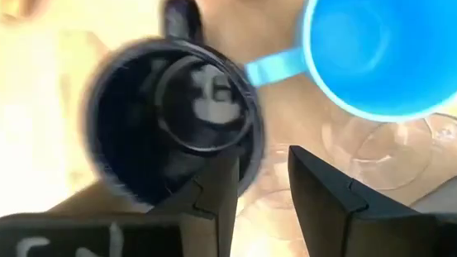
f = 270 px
**Question:** If the wrist camera rolled 180 degrees about its lens axis, on which side of the blue mug at (393, 34) would the dark mug at (178, 116) appear, right or left?
**Answer:** Right.

**Question:** Cutting the photo along a vertical line between the blue mug at (393, 34) and the dark mug at (178, 116), which half, left or right, would the blue mug at (393, 34) end up in?
**Answer:** Right.

